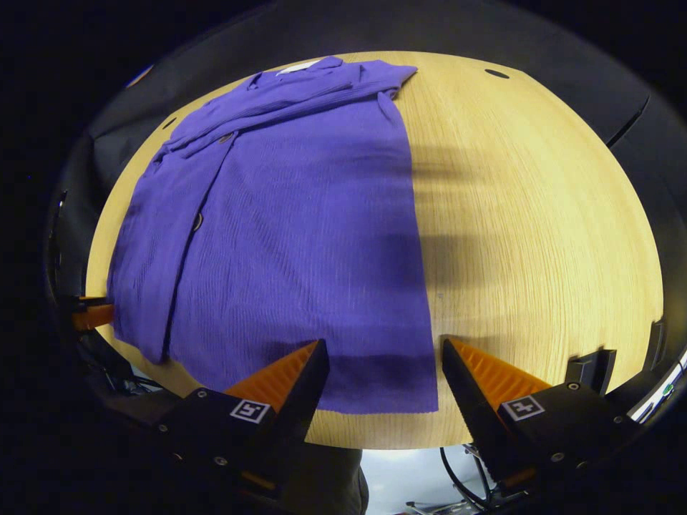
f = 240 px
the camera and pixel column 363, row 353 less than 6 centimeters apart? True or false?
False.
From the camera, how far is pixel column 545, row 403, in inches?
1.7 inches.
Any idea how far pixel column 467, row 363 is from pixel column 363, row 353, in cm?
6.1 centimeters.
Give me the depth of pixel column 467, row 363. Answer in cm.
9.7 centimeters.
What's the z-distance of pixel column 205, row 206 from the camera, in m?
0.179 meters.
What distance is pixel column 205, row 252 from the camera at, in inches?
6.4 inches.
